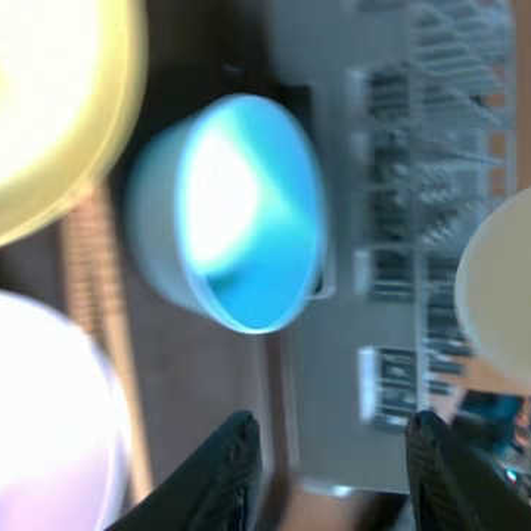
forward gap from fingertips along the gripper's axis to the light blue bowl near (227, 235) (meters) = 0.196
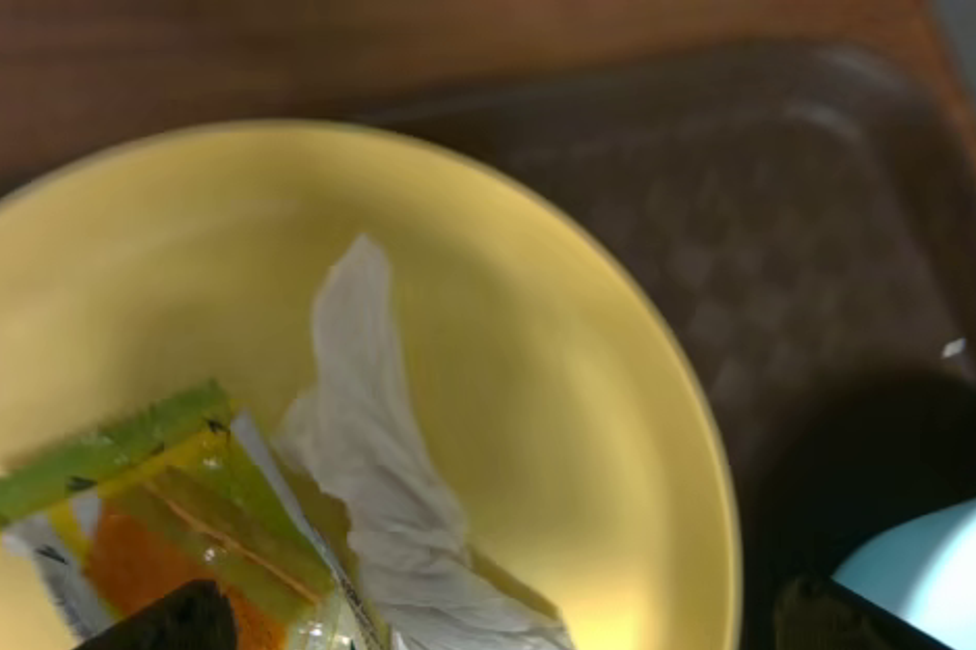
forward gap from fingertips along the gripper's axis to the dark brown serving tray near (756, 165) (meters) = 0.129
